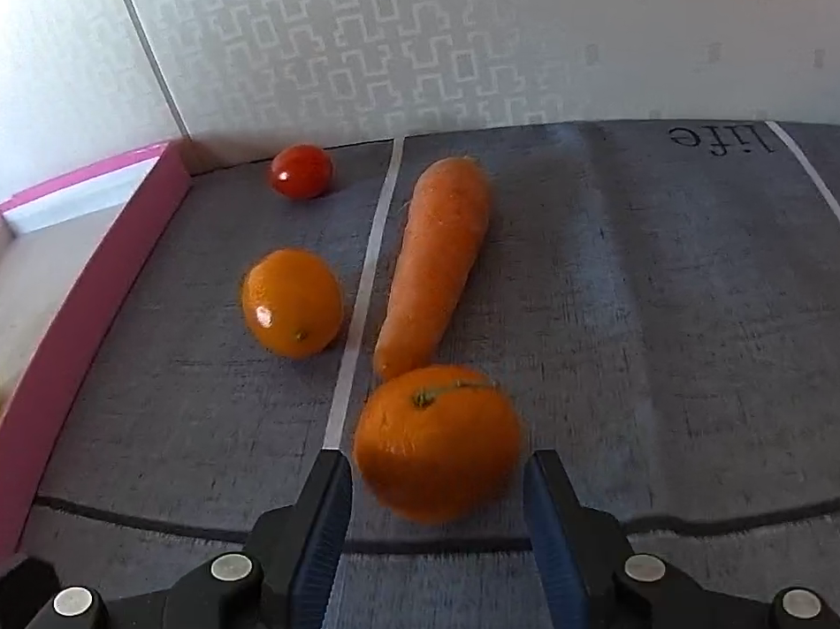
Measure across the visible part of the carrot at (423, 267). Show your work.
Physical span ~ 2.3 cm
Opposite edges: (396, 261), (468, 278)
Span in the image = sqrt((468 - 396)**2 + (278 - 261)**2) = 74 px
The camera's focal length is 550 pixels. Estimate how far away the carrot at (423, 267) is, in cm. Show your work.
Depth = focal length * physical span / span in the image = 550 * 2.3 / 74 = 17.1 cm
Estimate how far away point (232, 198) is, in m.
0.265
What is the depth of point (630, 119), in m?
0.248
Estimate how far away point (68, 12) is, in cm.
21.6
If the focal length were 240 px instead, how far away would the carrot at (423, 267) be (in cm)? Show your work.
Depth = focal length * physical span / span in the image = 240 * 2.3 / 74 = 7.5 cm
